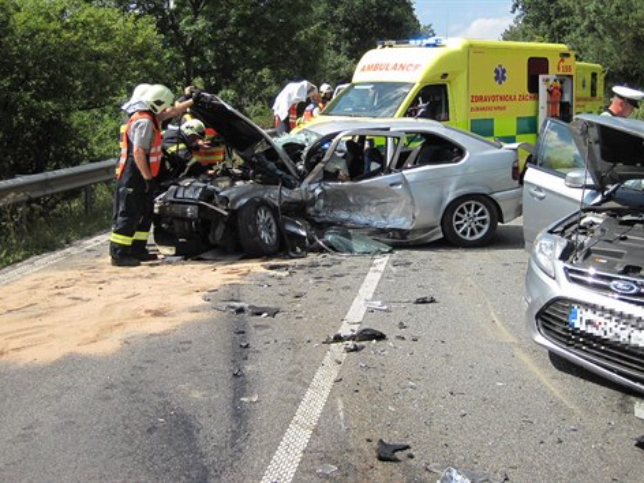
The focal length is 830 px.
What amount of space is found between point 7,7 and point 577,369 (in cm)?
933

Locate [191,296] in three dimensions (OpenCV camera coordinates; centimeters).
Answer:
(-112, 47, 716)

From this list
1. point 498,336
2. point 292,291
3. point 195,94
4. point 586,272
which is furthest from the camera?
point 195,94

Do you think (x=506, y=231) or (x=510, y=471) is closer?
(x=510, y=471)

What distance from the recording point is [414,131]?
9614mm

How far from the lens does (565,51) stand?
15904 millimetres

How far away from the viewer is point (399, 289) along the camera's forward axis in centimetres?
743

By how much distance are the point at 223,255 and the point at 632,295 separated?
5.30 metres

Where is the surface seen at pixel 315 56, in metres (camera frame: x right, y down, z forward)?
(-0.21, -6.38, 28.67)

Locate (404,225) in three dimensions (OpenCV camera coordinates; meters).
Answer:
(0.95, -0.18, 9.48)

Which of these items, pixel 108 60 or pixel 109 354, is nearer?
pixel 109 354

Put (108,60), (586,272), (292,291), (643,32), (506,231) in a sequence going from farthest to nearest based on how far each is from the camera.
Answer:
1. (643,32)
2. (108,60)
3. (506,231)
4. (292,291)
5. (586,272)

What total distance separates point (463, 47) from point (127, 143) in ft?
22.9

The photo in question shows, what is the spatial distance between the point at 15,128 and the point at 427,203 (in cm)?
610

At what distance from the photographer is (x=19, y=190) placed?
992 centimetres

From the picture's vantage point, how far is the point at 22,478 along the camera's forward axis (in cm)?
381

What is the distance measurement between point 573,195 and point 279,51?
21.5m

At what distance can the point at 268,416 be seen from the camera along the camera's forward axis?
448cm

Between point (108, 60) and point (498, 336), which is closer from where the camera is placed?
point (498, 336)

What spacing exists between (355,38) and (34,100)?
161ft

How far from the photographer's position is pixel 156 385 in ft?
16.3

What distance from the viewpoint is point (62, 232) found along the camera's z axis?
1046cm

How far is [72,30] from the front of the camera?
41.8ft
